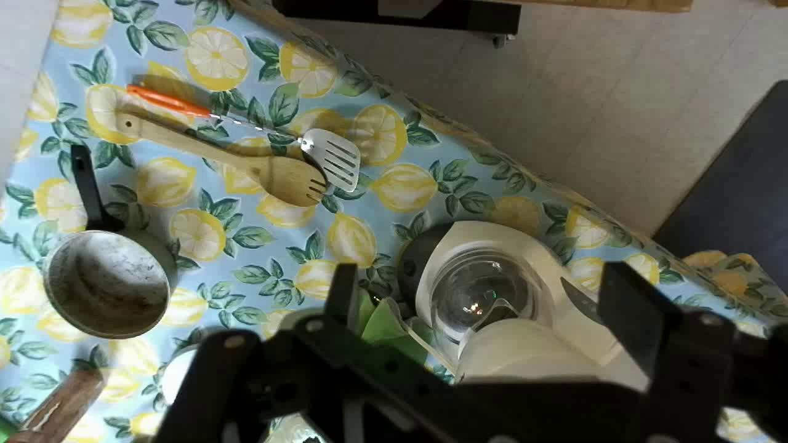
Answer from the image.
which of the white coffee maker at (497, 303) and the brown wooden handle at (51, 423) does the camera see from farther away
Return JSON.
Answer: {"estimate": "brown wooden handle"}
